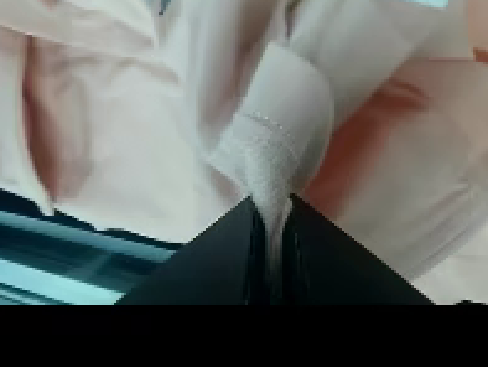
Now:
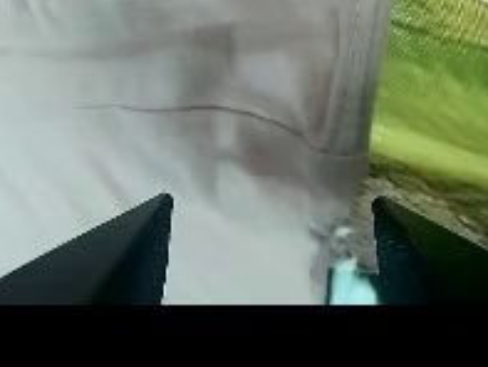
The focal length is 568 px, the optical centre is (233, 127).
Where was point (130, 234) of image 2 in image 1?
on the gripper
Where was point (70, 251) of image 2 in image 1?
on the gripper
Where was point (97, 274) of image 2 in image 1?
on the gripper
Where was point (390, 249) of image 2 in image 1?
on the gripper
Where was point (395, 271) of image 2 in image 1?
on the gripper
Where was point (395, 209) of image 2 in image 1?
on the gripper
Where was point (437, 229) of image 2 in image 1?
on the gripper
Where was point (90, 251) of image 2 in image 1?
on the gripper
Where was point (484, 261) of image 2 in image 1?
on the gripper
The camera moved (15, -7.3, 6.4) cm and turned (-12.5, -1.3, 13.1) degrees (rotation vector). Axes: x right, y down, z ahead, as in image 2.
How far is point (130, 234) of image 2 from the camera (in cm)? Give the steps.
Match in image 1: it moves with the camera, so can't triangulate
Depth ≈ 13.2 cm
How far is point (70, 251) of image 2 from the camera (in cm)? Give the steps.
Match in image 1: it moves with the camera, so can't triangulate
Depth ≈ 12.1 cm
